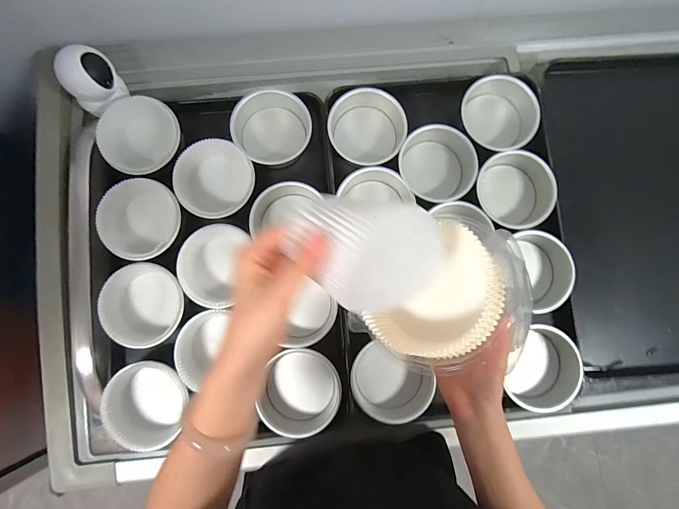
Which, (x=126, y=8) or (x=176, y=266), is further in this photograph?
(x=126, y=8)

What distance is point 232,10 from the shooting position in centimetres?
114.8

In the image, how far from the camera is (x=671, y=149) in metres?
0.67

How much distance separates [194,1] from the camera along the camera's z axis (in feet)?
3.46

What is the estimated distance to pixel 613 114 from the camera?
0.73m

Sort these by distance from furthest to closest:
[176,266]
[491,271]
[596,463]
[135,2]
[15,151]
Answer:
1. [596,463]
2. [135,2]
3. [15,151]
4. [176,266]
5. [491,271]

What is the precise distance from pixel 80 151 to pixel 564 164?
0.98 meters

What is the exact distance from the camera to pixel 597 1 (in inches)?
41.32

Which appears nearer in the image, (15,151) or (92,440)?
(92,440)

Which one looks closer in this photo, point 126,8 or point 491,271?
point 491,271

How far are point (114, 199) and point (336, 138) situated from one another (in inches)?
15.80

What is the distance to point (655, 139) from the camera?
26.93 inches

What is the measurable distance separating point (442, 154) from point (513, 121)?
0.492 feet

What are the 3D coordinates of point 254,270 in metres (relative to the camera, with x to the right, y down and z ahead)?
(-0.064, 0.012, 0.255)

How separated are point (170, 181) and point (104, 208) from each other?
4.59 inches

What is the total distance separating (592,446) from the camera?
1332 millimetres

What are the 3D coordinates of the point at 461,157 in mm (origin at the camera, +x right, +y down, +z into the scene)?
(228, -180, 634)

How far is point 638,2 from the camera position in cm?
93.5

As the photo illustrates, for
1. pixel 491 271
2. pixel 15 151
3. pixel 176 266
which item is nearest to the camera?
pixel 491 271

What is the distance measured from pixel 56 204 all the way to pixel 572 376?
0.94m

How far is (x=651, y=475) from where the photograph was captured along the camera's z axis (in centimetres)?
131.1

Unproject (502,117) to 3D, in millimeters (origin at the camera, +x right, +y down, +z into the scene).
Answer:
(307, -258, 641)

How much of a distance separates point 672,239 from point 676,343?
194 millimetres
